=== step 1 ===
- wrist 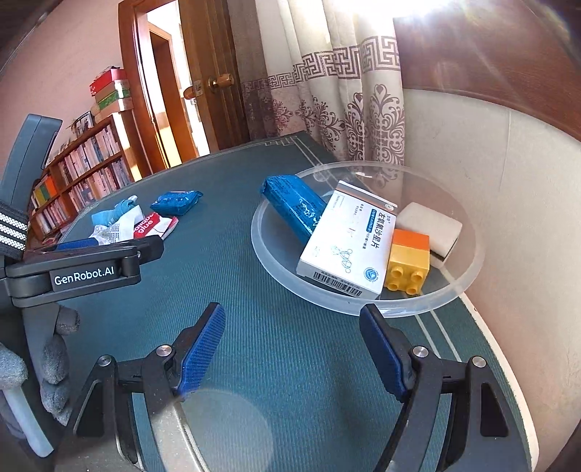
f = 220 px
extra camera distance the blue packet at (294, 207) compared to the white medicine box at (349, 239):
1.5 inches
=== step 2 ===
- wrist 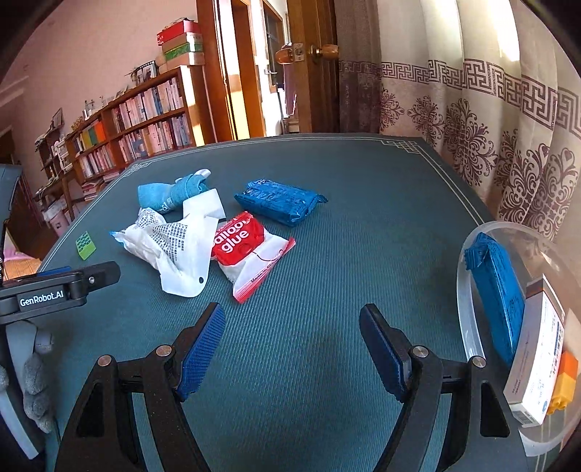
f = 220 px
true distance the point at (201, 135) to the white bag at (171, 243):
49.7 inches
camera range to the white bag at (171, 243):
6.8 inches
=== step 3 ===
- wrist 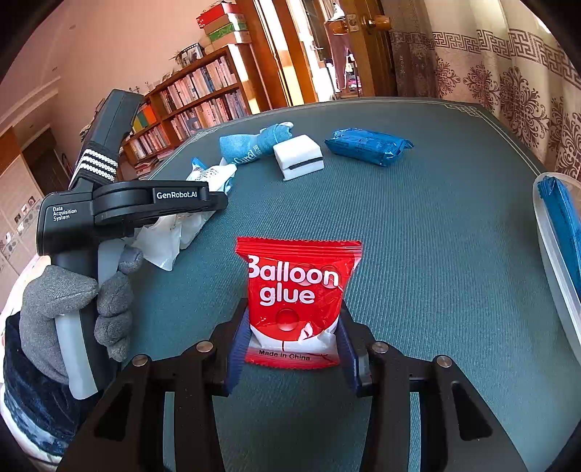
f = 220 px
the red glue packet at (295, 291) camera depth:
3.7 inches
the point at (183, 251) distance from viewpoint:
8.3 inches
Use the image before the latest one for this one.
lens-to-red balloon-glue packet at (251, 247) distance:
7.0 inches
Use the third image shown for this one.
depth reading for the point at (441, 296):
4.5 inches
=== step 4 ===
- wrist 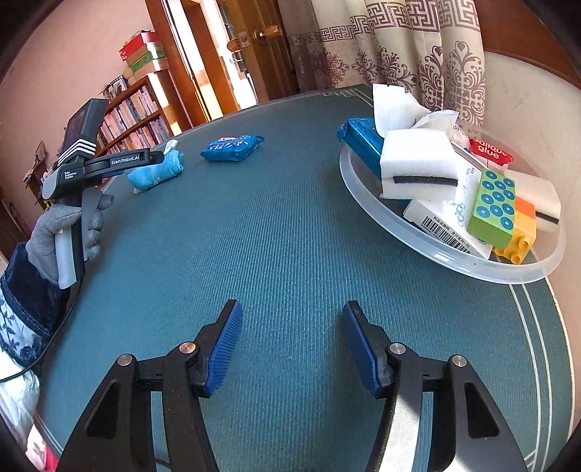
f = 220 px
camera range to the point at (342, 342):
4.6 inches
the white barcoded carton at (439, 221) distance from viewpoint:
4.4 inches
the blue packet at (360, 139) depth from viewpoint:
6.1 inches
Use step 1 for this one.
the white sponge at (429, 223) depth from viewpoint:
6.7 inches
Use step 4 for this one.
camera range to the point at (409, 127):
5.8 inches
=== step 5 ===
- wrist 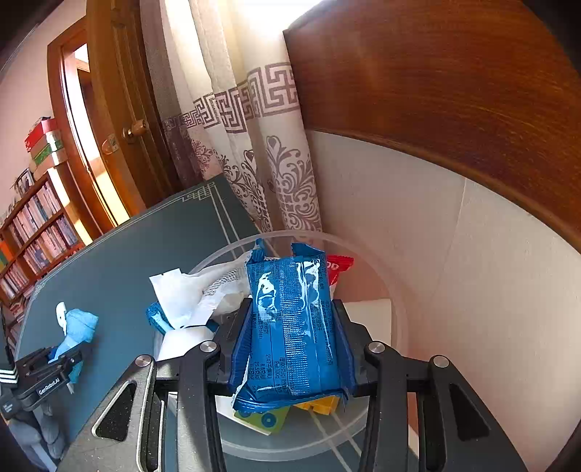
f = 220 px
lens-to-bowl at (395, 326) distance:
5.9 inches
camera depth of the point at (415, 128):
3.6 inches
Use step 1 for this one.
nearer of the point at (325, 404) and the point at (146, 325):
the point at (325, 404)
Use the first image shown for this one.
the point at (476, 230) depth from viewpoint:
6.0 inches
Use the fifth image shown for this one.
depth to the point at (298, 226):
10.0 inches
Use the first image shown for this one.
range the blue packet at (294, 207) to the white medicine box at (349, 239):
2.5 inches
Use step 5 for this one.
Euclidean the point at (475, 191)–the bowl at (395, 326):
4.5 inches
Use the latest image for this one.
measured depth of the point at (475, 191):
3.2 inches
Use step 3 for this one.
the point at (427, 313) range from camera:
4.3 inches
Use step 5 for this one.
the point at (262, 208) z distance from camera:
10.6 inches
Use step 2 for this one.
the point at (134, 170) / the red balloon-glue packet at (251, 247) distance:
20.3 inches
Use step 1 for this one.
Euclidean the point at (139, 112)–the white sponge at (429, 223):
65.8 inches
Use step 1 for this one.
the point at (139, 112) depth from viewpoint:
40.7 inches
